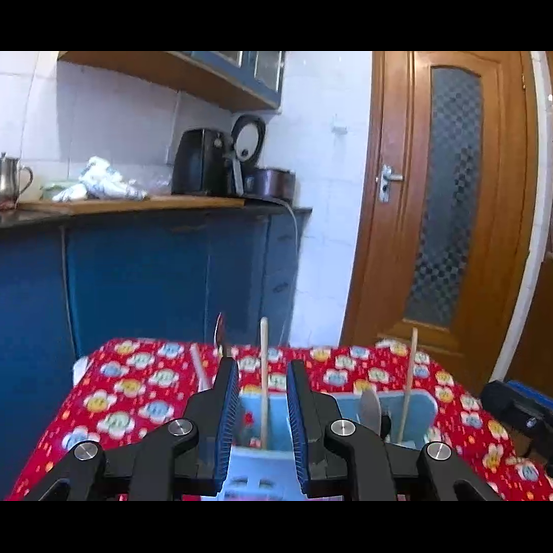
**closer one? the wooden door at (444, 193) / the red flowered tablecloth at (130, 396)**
red flowered tablecloth

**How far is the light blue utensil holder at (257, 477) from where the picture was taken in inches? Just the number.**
6.6

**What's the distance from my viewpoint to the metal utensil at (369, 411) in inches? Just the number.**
8.1

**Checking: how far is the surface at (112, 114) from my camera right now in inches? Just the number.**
38.4

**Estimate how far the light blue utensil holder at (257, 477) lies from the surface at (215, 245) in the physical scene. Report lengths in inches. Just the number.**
33.2

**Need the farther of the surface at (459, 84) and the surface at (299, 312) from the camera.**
surface at (299, 312)

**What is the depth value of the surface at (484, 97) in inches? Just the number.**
42.2

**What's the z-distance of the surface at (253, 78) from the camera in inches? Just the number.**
48.7

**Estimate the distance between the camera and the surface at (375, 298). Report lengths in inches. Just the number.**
58.5

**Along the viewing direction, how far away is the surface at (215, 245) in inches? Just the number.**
37.8

